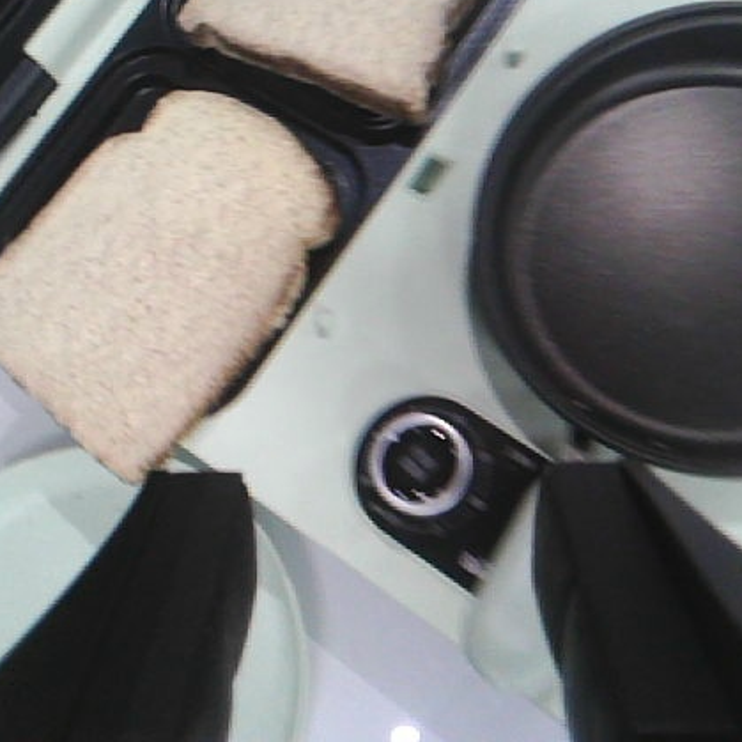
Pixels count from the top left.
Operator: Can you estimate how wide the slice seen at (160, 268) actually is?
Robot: 5.2 inches
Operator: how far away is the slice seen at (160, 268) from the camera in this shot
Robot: 12.7 inches
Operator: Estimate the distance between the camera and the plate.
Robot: 14.6 inches
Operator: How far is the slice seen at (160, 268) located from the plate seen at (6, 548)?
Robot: 5.8 inches
